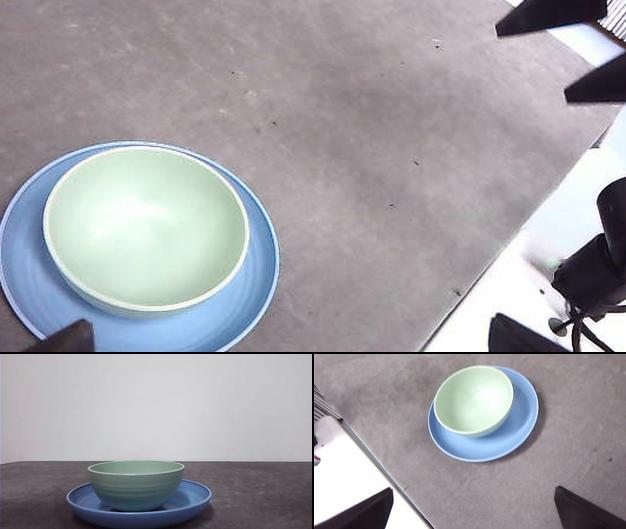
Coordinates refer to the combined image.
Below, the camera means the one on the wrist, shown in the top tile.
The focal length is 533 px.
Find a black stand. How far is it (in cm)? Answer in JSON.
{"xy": [616, 260], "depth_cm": 46.8}
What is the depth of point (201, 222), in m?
0.437
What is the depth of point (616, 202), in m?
0.474
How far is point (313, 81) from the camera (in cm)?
62.7
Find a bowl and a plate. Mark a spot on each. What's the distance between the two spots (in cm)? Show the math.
Bowl: pixel (145, 223), depth ≈ 43.3 cm
Plate: pixel (249, 298), depth ≈ 41.3 cm
Difference in the image plane ≈ 10.3 cm
Depth difference = 43.3 - 41.3 = 2.0 cm
Distance = √(difference in the image plane² + depth difference²) = √(10.3² + 2.0²) = 10.5 cm
